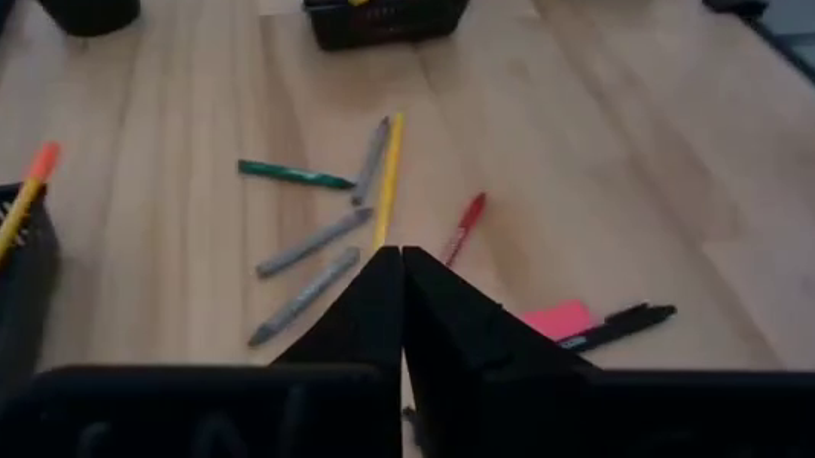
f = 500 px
If the pink eraser at (556, 319) were spun around to face directly away from the green pen at (295, 176), which side of the picture would it be facing, right or left?

right

Which way does the green pen at (295, 176) slide in the picture if it's pulled toward the red crayon at (464, 225), left or right?

right

Rotating the picture 90 degrees counterclockwise, which would sit farther right, the green pen at (295, 176) or the pink eraser at (556, 319)?

the pink eraser

